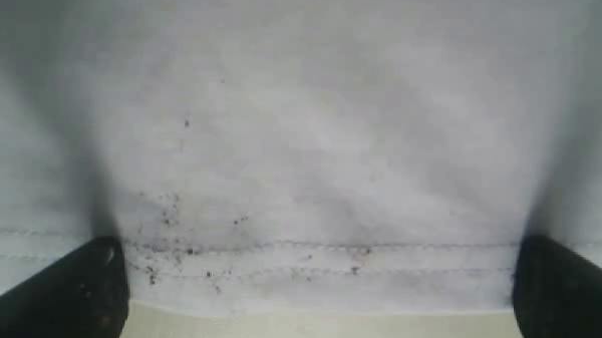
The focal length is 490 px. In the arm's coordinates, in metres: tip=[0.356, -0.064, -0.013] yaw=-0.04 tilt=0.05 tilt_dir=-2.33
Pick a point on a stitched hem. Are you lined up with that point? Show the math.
Stitched hem: at (330, 262)
Going straight down, the gripper lands at: (325, 274)
Gap right in the image ≈ 0.001 m
Gap up in the image ≈ 0.003 m
Image right, in the arm's axes = (cos(yaw), sin(yaw)) = (cos(-0.04), sin(-0.04)) = (0.999, -0.040)
Image up, in the arm's axes = (-sin(yaw), cos(yaw)) = (0.040, 0.999)
Move = gap right × image right + gap up × image up = 0.001 × (0.999, -0.040) + 0.003 × (0.040, 0.999) = (0.001, 0.003) m
Goal = tip + move = (0.356, -0.064) + (0.001, 0.003) = (0.357, -0.061) m
Distance to move = √(0.001² + 0.003²) = 0.003 m
Lined up (within 0.02 m)? 0.003 < 0.02, so yes
